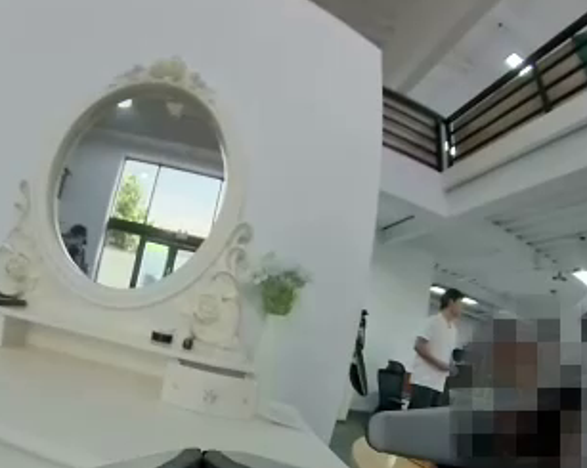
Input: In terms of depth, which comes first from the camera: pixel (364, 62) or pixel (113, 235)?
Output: Pixel (113, 235).
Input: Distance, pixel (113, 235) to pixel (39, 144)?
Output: 341 mm.
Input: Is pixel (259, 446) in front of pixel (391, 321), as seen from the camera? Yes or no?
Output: Yes.
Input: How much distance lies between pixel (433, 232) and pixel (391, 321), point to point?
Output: 1333 mm.
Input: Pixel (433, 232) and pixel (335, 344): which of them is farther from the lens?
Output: Pixel (433, 232).
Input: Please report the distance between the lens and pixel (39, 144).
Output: 583 mm.
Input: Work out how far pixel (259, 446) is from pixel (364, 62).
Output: 1241 mm.
